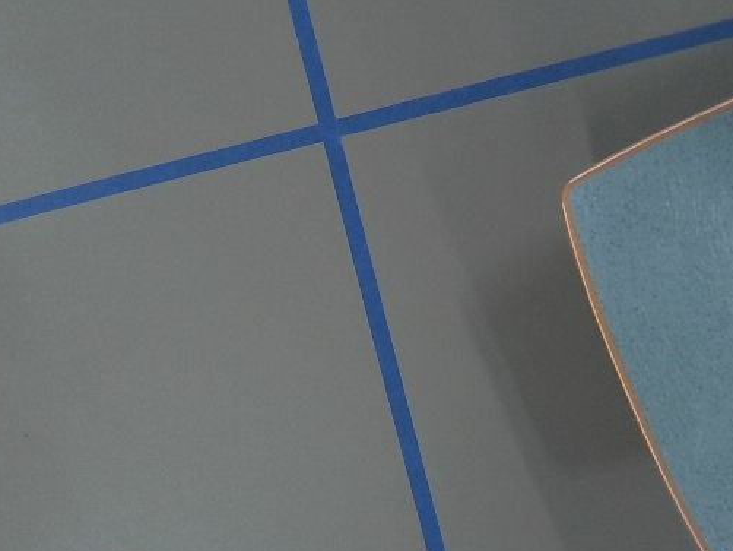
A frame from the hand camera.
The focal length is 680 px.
(1) I'd like to know the distance between pixel (x=716, y=27) and pixel (x=381, y=192).
A. 20.7 centimetres
B. 30.7 centimetres
Solution: A
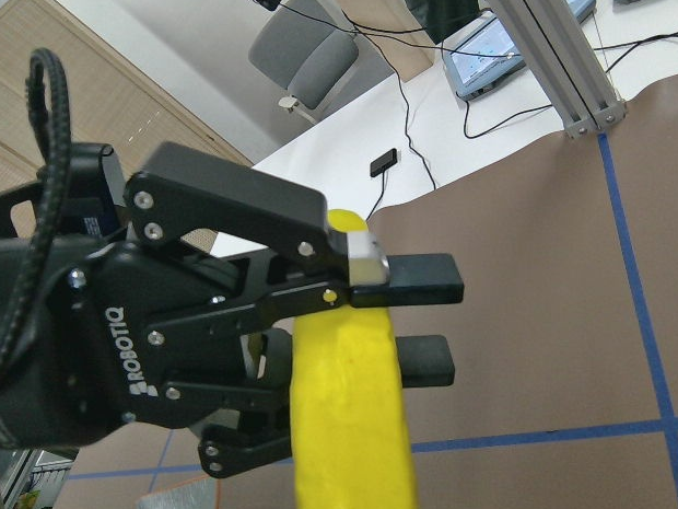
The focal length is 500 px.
(2) I'd like to know the distance between pixel (x=171, y=54) and pixel (x=422, y=414).
A. 280.5 centimetres
B. 495.7 centimetres
Solution: A
